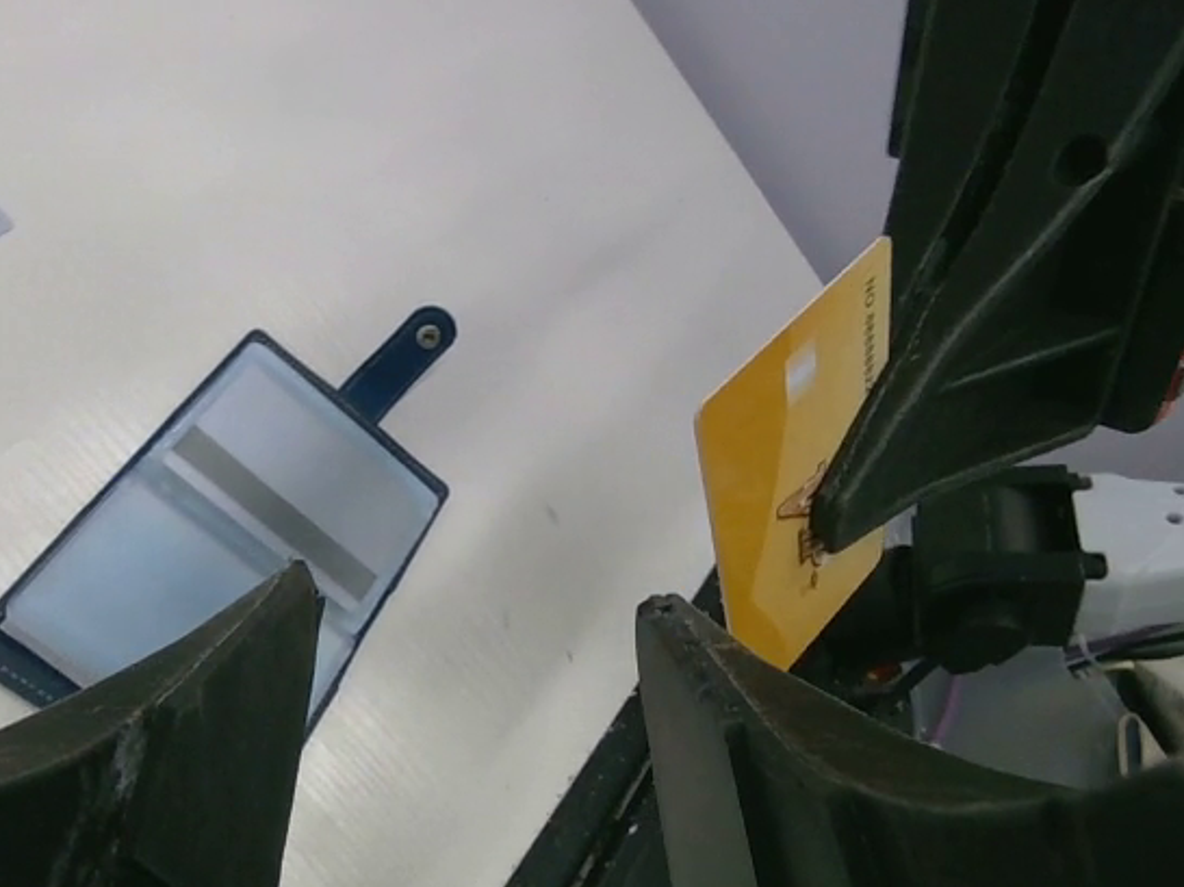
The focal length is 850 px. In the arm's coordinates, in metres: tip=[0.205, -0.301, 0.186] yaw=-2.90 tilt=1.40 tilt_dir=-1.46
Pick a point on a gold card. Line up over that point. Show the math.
Gold card: at (768, 434)
Where the gripper would land: (183, 766)
Error right in the image ≈ 0.026 m
Error up in the image ≈ 0.023 m
Image right, in the arm's axes = (cos(yaw), sin(yaw)) = (cos(-2.90), sin(-2.90)) = (-0.971, -0.239)
Image up, in the arm's axes = (-sin(yaw), cos(yaw)) = (0.239, -0.971)
Move = error right · image right + error up · image up = 0.026 · (-0.971, -0.239) + 0.023 · (0.239, -0.971) = (-0.020, -0.029) m
Target = tip + move = (0.205, -0.301) + (-0.020, -0.029) = (0.185, -0.330) m
Length of the move = √((-0.020)² + (-0.029)²) = 0.035 m
Lined up before moving (within 0.02 m)? 0.035 ≥ 0.02, so no
